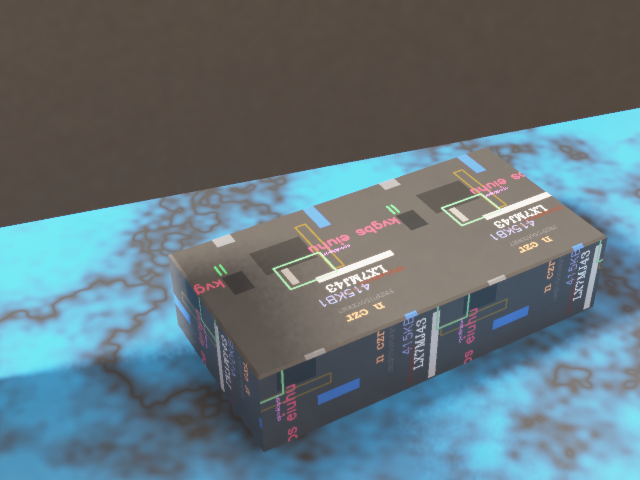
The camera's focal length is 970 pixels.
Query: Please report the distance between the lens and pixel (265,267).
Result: Approx. 12.5 in.
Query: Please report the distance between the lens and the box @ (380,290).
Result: Approx. 12.1 in.
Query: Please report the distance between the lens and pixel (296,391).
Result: Approx. 11.4 in.
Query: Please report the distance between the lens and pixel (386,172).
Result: Approx. 16.6 in.
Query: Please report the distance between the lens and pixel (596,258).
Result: Approx. 13.1 in.
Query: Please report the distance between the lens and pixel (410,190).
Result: Approx. 13.8 in.
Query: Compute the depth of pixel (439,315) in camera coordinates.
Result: Approx. 12.0 in.
